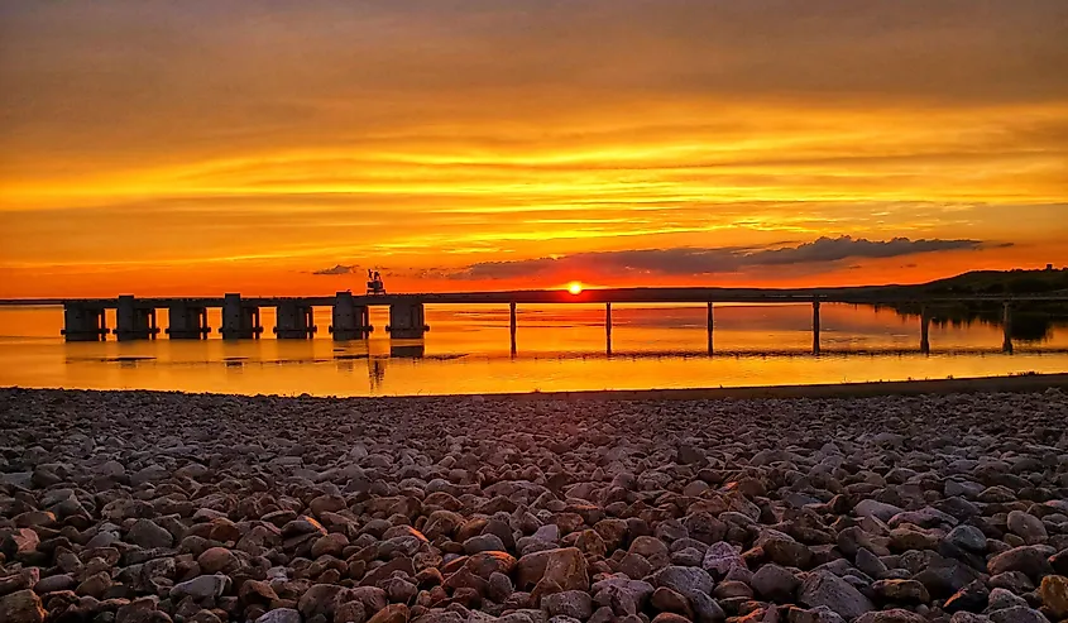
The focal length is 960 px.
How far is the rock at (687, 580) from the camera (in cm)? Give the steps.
Edges: (653, 578), (714, 582)
Real span ≈ 19.6 cm
Span in the image = √((714 - 653)² + (582 - 578)²) = 61 px
Depth = focal length · real span / span in the image = 960 · 19.6 / 61 = 308.5 cm
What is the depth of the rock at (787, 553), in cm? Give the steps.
Edges: (762, 548), (812, 554)
Real span ≈ 17.4 cm
Span in the image = √((812 - 762)² + (554 - 548)²) = 50 px
Depth = focal length · real span / span in the image = 960 · 17.4 / 50 = 334.1 cm
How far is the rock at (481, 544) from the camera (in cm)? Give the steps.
Edges: (463, 547), (503, 542)
Real span ≈ 15.1 cm
Span in the image = √((503 - 463)² + (547 - 542)²) = 40 px
Depth = focal length · real span / span in the image = 960 · 15.1 / 40 = 362.4 cm
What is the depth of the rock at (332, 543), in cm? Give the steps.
Edges: (311, 547), (349, 543)
Real span ≈ 14.8 cm
Span in the image = √((349 - 311)² + (547 - 543)²) = 38 px
Depth = focal length · real span / span in the image = 960 · 14.8 / 38 = 373.9 cm
